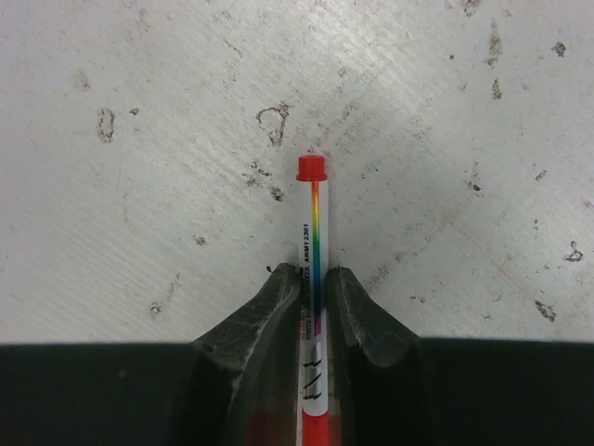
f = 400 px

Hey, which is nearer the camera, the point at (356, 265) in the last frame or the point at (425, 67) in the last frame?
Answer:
The point at (425, 67) in the last frame
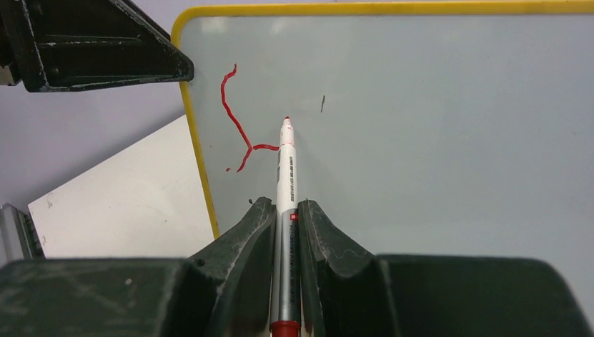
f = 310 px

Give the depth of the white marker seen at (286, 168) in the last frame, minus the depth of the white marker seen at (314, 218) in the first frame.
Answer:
0.035 metres
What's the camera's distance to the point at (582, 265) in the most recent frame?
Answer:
0.198 metres
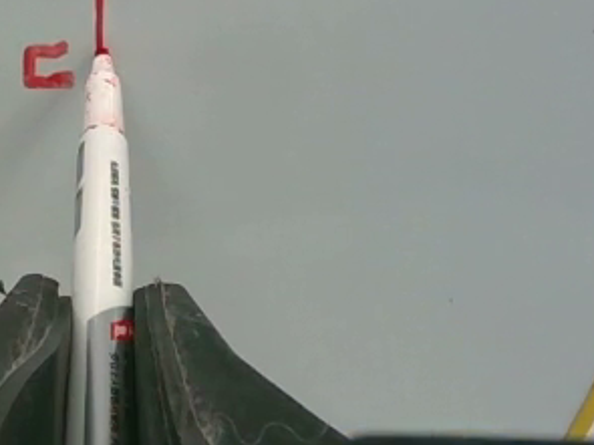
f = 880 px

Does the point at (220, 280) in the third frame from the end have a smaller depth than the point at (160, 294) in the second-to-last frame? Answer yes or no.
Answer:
No
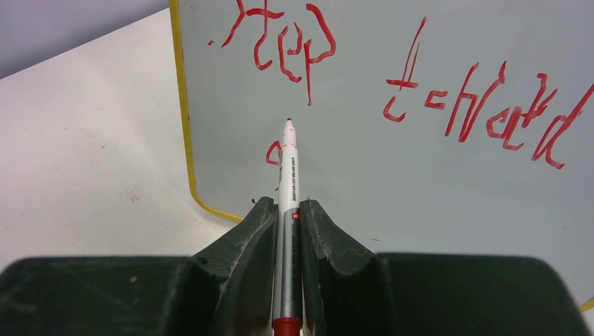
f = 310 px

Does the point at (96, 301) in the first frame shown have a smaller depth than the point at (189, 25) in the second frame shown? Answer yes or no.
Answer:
Yes
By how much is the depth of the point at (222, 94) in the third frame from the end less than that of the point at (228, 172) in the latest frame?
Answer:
0.039 metres
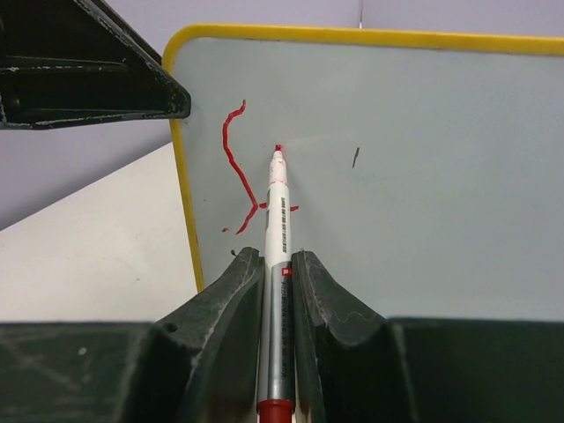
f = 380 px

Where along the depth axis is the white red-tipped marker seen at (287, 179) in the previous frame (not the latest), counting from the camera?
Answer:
0.155 metres
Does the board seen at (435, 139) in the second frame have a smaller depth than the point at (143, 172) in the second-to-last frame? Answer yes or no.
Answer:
Yes
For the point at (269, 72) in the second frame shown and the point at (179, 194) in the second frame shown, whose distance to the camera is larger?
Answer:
The point at (179, 194) in the second frame shown
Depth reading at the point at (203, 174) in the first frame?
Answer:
0.146 metres
